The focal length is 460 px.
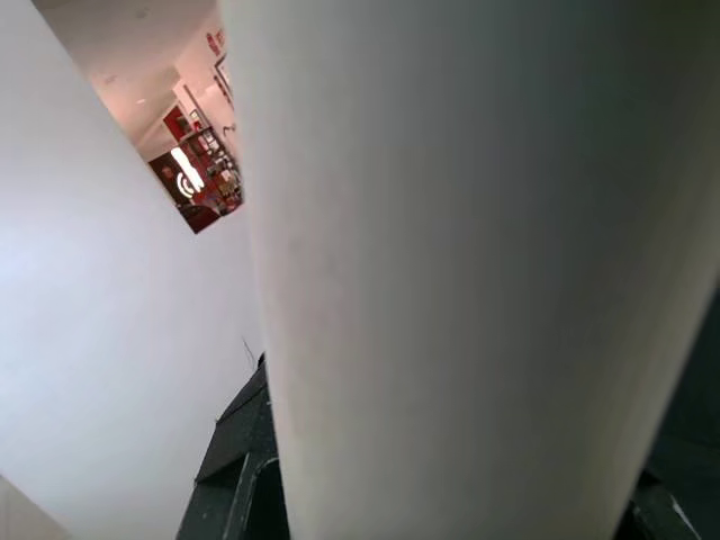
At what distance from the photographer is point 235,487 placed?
6.2 cm

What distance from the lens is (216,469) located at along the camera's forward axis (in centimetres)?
6.4

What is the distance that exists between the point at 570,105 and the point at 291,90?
0.025 metres

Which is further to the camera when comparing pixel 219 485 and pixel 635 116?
pixel 219 485

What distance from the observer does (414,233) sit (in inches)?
1.76

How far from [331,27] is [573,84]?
0.022 meters

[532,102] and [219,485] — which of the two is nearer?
[532,102]

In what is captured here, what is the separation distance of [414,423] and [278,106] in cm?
3.8

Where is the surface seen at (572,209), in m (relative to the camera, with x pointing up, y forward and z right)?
(0.005, 0.043, 0.020)

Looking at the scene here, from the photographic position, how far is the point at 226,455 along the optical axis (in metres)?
0.065

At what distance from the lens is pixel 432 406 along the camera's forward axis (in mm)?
52

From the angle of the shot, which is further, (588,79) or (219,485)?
(219,485)

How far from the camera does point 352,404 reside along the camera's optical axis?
0.180ft

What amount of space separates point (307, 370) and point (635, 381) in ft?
0.130

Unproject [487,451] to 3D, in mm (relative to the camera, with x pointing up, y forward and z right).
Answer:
(-23, 55, 15)

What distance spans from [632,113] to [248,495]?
6.3 cm

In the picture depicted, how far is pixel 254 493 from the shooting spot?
0.061 metres

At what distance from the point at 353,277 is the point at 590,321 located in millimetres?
26

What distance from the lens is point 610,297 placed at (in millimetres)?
48

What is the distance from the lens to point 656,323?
51 mm

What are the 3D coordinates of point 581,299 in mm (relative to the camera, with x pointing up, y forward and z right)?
(-4, 47, 23)
